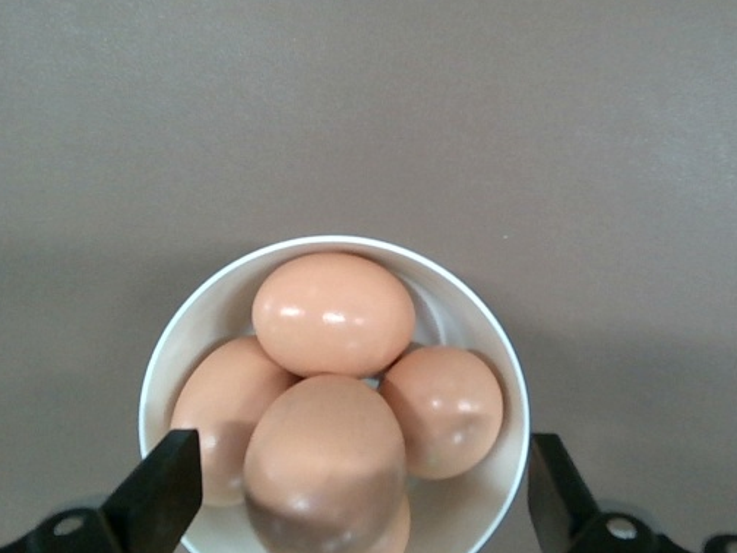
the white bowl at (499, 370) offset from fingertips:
right by 4.0 cm; up by 1.6 cm; forward by 1.9 cm
